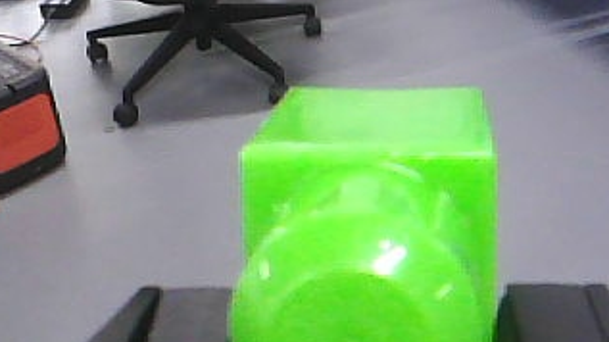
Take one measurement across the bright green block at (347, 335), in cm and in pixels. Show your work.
Physical size ≈ 2.6 cm
Edge pixels: (233, 335), (490, 335)
Size in pixels = 490 − 233 = 257 px
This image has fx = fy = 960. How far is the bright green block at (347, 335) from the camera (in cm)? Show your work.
Distance from the camera = focal length × physical size ÷ size in pixels = 960 × 2.6 ÷ 257 = 9.7 cm
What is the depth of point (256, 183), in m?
0.11
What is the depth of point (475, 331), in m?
0.10
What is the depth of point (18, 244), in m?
1.95
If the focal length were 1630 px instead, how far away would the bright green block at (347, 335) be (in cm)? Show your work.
Distance from the camera = focal length × physical size ÷ size in pixels = 1630 × 2.6 ÷ 257 = 16.5 cm
